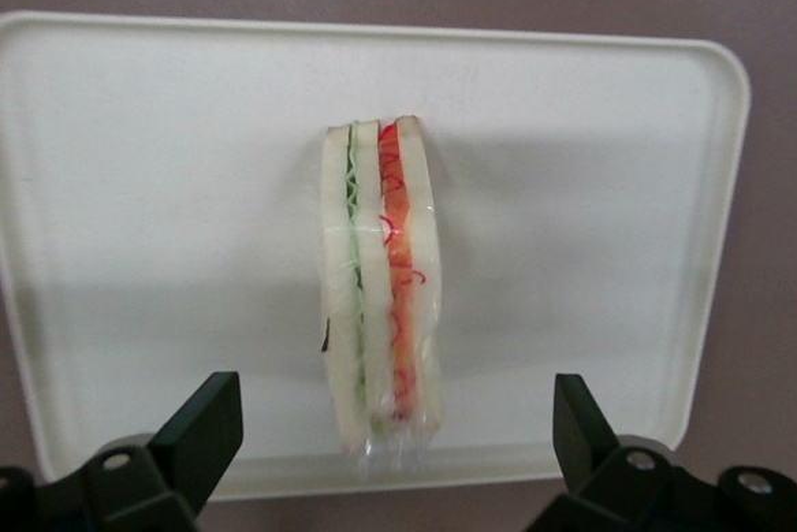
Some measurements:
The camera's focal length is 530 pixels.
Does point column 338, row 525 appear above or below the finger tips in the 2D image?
below
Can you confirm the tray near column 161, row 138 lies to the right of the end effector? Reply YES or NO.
NO
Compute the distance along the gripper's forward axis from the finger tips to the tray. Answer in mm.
110
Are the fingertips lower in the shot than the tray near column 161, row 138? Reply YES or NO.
YES
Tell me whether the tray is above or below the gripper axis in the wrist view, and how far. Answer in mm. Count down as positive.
-71
